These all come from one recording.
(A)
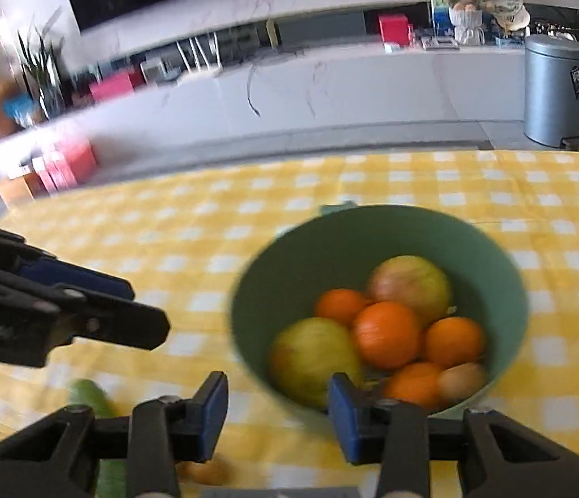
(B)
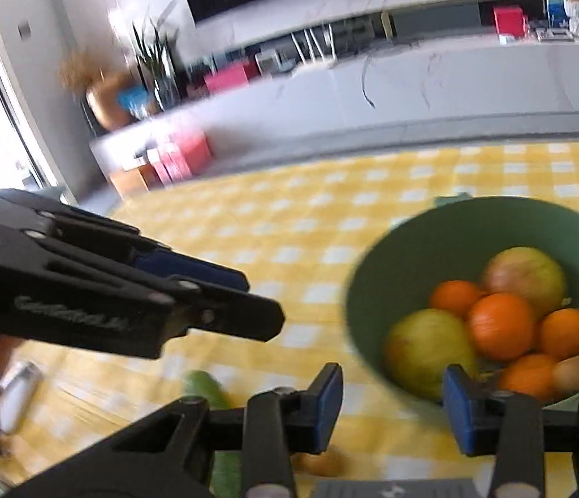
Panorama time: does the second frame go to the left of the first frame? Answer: yes
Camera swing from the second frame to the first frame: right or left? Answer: right
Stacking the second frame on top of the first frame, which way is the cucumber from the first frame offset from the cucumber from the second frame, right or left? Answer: left
